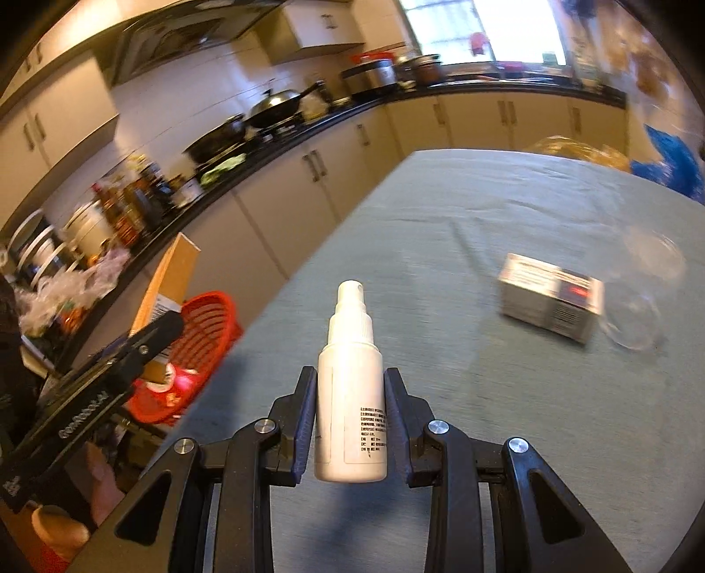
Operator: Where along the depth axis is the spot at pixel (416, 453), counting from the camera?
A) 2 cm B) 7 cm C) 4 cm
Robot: B) 7 cm
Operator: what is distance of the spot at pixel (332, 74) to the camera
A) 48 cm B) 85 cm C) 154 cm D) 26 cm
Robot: C) 154 cm
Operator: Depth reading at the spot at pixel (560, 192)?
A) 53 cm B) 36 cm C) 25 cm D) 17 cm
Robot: C) 25 cm
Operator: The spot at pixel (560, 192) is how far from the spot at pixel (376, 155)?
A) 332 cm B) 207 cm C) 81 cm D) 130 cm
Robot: D) 130 cm
